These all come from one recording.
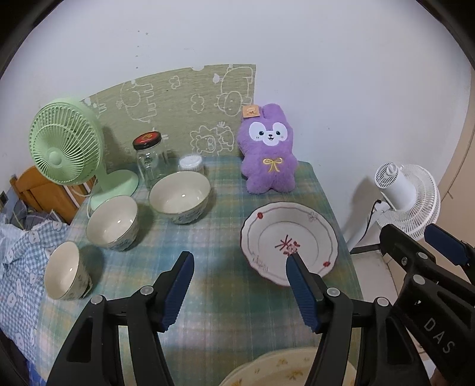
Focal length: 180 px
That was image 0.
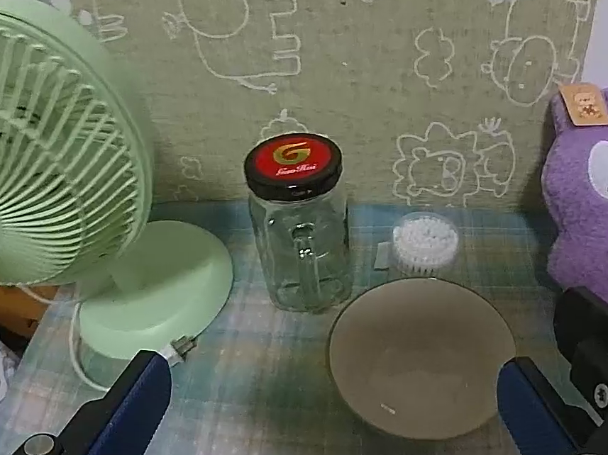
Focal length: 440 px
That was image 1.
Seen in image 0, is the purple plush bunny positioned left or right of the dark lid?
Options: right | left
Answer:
right
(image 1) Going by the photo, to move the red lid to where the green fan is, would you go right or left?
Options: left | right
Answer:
left
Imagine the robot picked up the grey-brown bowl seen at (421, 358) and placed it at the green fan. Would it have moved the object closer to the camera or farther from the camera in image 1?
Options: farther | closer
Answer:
closer
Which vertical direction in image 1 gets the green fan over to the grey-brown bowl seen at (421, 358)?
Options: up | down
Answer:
down
